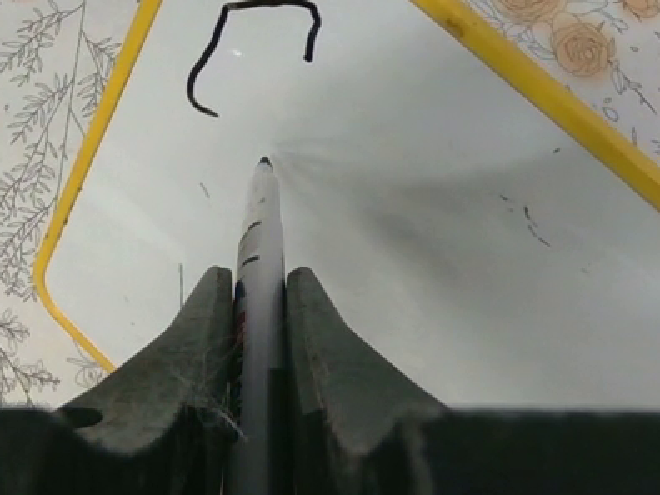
<question>Work out whether the surface at (x=589, y=405) or the dark marker seen at (x=260, y=224) is the more distant one. Answer in JSON.</question>
<answer>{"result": "surface at (x=589, y=405)"}</answer>
<question>How far are the surface at (x=54, y=20) and the surface at (x=589, y=405) from each other in mm? Answer in JSON.</question>
<answer>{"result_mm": 288}</answer>
<question>Which object lies further away from the lens, the surface at (x=54, y=20) or the surface at (x=357, y=9)? Answer in JSON.</question>
<answer>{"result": "surface at (x=54, y=20)"}</answer>
<question>So how far away from us is the surface at (x=650, y=307) in this picture in mm? Answer in JSON.</question>
<answer>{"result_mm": 177}</answer>
<question>Farther one, the surface at (x=149, y=305) or the surface at (x=517, y=10)? Answer in JSON.</question>
<answer>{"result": "surface at (x=517, y=10)"}</answer>
